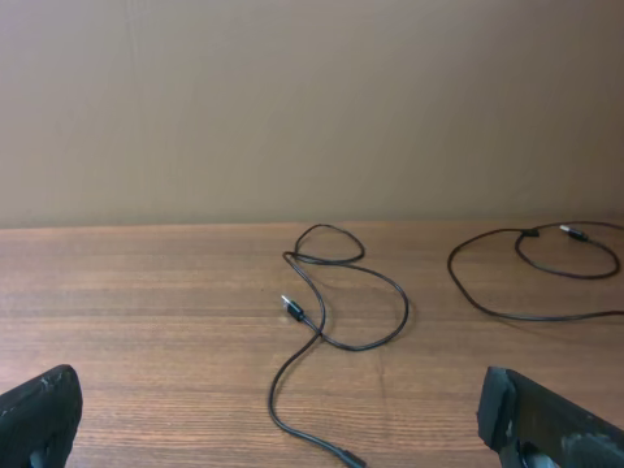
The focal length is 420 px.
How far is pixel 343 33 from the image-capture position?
538mm

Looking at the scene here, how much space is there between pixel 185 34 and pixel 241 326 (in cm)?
38.1

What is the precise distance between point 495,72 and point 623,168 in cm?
24.3

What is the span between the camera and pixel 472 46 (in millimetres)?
550

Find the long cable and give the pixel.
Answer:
(451, 264)

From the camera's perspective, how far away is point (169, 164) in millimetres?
606

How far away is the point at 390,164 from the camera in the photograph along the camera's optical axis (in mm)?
615

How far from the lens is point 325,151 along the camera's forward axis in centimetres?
60.4

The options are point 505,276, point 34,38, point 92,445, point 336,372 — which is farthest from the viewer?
point 34,38

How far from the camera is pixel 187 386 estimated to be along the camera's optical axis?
0.339m

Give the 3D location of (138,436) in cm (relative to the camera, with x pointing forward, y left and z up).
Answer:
(29.7, 12.6, -14.7)

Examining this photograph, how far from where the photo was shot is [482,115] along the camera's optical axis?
1.930ft

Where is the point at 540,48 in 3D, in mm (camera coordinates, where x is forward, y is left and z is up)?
(553, -291, 237)

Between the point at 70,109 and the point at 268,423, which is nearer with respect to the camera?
the point at 268,423

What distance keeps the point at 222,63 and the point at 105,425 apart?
44.4 centimetres

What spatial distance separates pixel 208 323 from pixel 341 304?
136 millimetres

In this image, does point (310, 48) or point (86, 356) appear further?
point (310, 48)

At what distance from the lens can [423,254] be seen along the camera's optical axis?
1.767 feet
